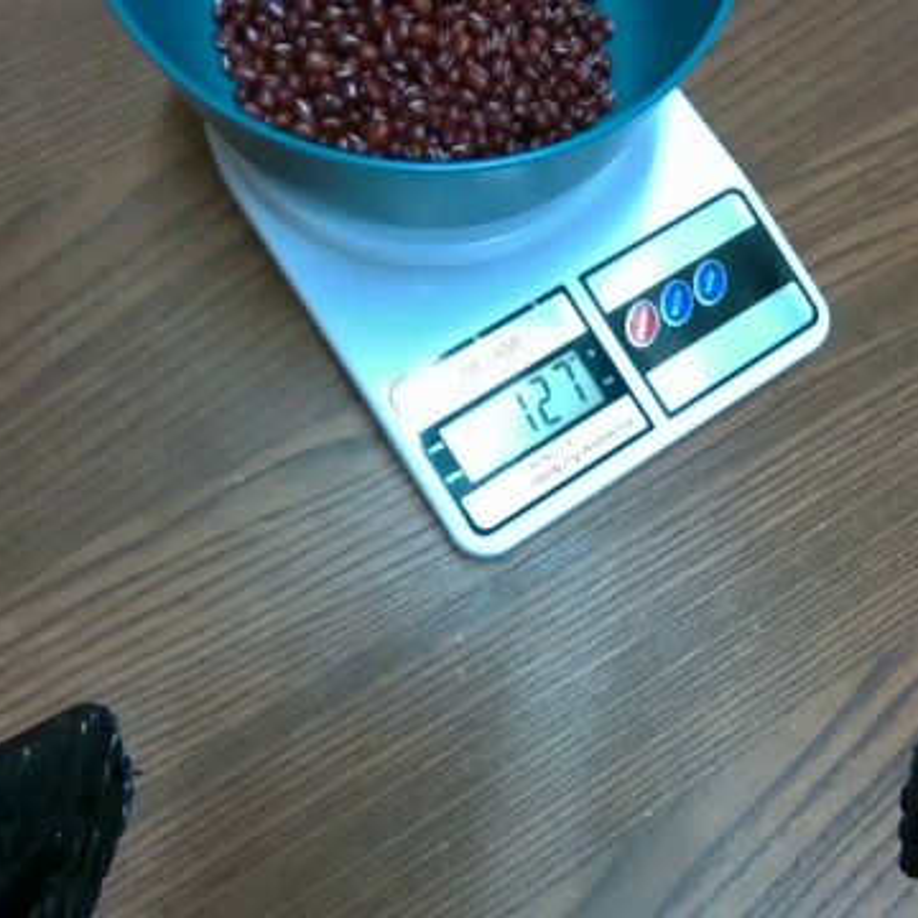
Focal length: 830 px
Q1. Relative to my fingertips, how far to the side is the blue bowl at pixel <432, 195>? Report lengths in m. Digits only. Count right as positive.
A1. -0.025

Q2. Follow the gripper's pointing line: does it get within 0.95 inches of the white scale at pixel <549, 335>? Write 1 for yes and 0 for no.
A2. 1

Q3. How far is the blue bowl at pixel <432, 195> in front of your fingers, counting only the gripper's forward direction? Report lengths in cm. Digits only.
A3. 14.2

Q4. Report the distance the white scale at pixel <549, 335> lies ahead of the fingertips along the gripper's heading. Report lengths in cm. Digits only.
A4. 18.8

